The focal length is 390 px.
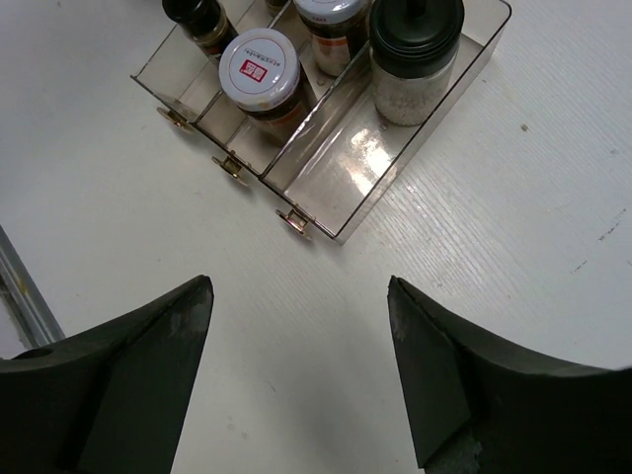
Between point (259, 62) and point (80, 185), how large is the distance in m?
0.266

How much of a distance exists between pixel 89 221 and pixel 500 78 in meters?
0.435

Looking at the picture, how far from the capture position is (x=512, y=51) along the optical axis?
34.6cm

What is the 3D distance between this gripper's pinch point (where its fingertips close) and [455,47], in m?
0.208

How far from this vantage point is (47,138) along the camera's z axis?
436 millimetres

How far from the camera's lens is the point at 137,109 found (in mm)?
417

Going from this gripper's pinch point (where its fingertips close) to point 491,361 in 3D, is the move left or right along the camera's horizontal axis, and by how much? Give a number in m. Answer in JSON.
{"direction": "right", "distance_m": 0.039}

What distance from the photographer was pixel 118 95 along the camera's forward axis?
423mm

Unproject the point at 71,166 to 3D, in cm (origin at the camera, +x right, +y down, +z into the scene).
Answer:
(-27.2, -8.5, 42.6)

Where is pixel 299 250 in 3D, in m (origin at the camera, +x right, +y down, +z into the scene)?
(-0.016, 0.007, 0.367)

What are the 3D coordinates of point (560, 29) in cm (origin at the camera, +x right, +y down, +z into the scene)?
(21.7, -19.0, 34.0)

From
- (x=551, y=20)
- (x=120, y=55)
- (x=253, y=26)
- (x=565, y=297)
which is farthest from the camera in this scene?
(x=120, y=55)

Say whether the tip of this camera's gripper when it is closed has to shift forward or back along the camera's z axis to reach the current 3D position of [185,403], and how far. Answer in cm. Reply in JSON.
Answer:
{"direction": "back", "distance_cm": 2.6}

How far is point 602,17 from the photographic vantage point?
0.334 m

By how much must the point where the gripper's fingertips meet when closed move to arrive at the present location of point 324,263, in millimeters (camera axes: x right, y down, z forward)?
(14, 2, 212)

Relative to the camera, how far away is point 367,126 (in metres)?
0.365

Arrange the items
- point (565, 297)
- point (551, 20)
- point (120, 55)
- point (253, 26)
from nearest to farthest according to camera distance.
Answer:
1. point (565, 297)
2. point (551, 20)
3. point (253, 26)
4. point (120, 55)

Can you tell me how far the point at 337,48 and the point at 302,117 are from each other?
6.3 centimetres

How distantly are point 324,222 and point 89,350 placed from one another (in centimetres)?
29.5

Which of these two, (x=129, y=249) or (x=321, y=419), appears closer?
(x=321, y=419)

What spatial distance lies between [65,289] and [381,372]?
341 mm

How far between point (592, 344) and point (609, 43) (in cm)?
25.6

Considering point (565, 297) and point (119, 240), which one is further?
point (119, 240)

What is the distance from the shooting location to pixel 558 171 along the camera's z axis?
32.9cm

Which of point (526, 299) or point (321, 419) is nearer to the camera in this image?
point (526, 299)

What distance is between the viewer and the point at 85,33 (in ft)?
1.444

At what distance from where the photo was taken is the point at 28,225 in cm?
43.0
